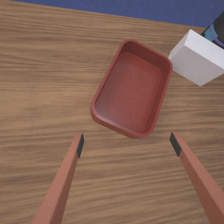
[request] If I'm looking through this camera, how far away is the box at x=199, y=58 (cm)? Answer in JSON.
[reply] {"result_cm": 26}
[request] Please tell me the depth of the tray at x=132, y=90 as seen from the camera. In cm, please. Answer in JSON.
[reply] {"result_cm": 27}
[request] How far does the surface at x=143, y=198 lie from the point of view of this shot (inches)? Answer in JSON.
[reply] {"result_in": 9}
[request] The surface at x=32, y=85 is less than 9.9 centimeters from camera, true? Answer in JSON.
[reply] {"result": false}
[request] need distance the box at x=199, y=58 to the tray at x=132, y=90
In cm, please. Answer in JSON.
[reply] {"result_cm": 13}
